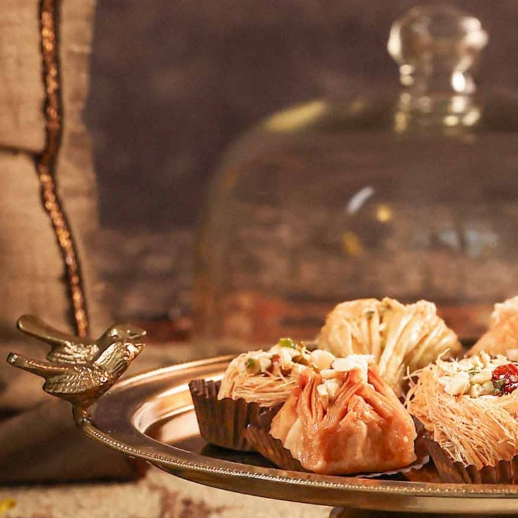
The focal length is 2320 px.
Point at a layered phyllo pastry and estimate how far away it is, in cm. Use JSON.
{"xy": [338, 421], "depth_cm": 73.7}
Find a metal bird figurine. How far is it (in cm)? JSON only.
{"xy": [80, 362], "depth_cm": 77.8}
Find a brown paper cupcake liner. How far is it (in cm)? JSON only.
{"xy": [506, 468], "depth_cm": 72.4}
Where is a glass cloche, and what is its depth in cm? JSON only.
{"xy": [433, 204], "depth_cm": 111.0}
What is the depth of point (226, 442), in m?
0.784
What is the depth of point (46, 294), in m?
0.965
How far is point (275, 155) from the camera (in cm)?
116.6
